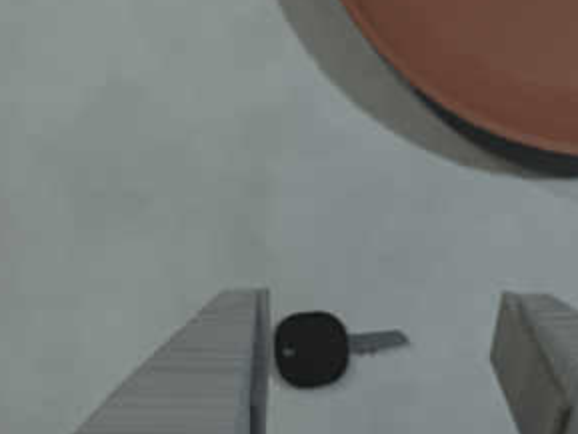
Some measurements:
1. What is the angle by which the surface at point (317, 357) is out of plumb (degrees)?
90
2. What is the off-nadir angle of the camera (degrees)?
9
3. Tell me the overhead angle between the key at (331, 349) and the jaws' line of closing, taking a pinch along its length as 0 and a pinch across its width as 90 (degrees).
6
